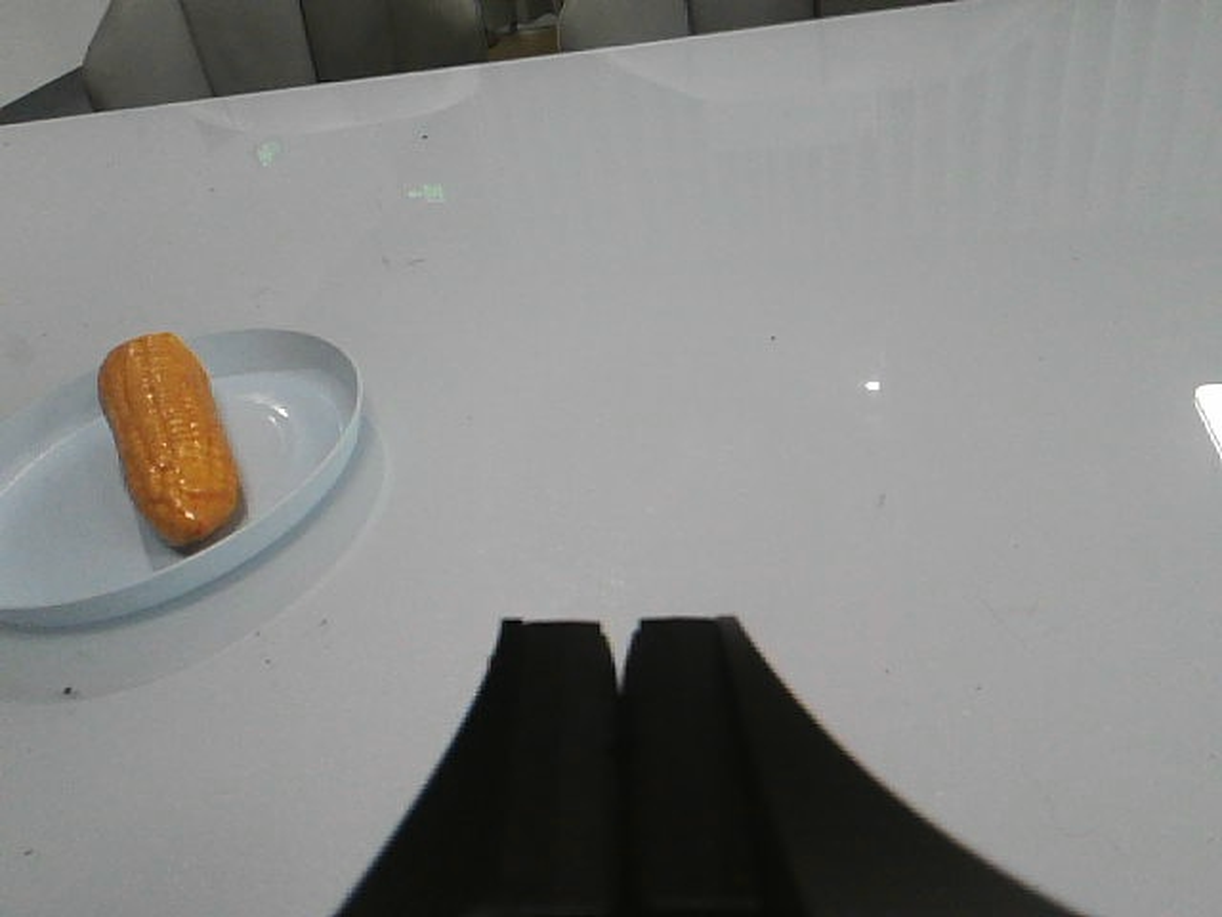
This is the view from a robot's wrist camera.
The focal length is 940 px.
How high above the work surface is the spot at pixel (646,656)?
15.4 cm
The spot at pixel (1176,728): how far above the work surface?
0.0 cm
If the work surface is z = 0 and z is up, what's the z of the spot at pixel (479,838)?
16.7 cm
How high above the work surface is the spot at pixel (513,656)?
15.7 cm
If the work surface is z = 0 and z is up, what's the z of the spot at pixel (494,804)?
16.5 cm
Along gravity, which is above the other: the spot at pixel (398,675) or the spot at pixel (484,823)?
the spot at pixel (484,823)
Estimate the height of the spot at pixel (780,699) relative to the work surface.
15.7 cm
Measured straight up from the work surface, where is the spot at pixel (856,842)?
16.6 cm
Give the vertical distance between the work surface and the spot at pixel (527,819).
16.6 cm
